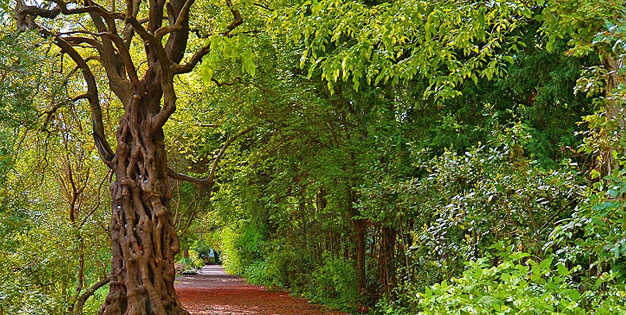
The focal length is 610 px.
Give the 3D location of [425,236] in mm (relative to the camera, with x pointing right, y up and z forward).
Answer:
(1228, -870, 6665)

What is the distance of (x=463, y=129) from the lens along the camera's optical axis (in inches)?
374

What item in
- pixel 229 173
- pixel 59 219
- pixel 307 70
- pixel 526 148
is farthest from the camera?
pixel 229 173

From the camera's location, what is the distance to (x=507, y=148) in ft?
18.7

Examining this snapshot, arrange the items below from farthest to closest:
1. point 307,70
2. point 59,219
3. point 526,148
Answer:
point 307,70 > point 59,219 > point 526,148

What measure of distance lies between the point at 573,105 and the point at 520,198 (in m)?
4.49

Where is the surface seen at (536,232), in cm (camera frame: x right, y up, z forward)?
(186, -62, 506)

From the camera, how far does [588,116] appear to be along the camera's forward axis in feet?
14.0

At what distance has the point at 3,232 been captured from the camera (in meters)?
7.35

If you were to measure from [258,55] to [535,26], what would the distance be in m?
5.08

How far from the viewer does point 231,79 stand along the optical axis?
1183 centimetres

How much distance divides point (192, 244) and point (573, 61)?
86.0 ft

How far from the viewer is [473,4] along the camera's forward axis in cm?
564

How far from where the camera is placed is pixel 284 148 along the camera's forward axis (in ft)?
42.6

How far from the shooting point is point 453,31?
6340mm

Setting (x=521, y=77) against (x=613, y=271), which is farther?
(x=521, y=77)

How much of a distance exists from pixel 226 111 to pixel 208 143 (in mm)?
3212

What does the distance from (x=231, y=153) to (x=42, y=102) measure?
6.13 metres

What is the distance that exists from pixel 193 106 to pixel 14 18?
7002mm

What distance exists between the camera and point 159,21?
9.43 metres

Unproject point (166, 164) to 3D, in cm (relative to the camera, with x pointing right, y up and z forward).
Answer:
(-218, -10, 906)

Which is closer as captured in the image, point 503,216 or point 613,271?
point 613,271

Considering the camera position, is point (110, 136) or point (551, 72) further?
point (110, 136)
